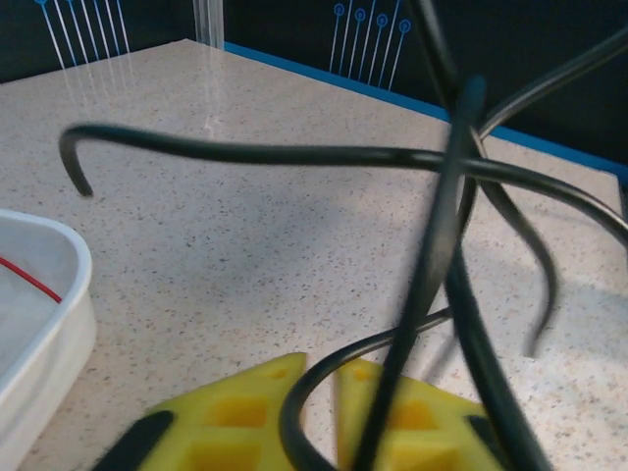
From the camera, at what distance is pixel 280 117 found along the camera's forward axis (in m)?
0.483

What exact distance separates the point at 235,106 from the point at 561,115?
0.444 meters

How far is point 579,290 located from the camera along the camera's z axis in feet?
1.005

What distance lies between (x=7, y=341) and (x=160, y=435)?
22.2 centimetres

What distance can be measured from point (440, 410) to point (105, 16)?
0.682 meters

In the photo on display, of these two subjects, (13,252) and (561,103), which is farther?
(561,103)

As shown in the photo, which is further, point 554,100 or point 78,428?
point 554,100

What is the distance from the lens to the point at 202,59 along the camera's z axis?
24.20 inches

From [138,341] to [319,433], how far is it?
0.120 metres

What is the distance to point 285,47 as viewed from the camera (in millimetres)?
675

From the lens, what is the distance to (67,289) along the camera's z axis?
225mm

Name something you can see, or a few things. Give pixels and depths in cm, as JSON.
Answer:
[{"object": "white tray", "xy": [59, 325], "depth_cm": 16.3}]

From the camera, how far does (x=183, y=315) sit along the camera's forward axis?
24.8cm

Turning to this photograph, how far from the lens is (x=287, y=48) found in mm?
674

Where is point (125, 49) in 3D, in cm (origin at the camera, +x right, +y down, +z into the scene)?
(-29.9, -29.3, 59.8)

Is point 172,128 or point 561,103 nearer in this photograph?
point 172,128

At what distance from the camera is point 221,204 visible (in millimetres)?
339

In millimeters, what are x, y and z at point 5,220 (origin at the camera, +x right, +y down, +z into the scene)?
(-169, -8, 207)
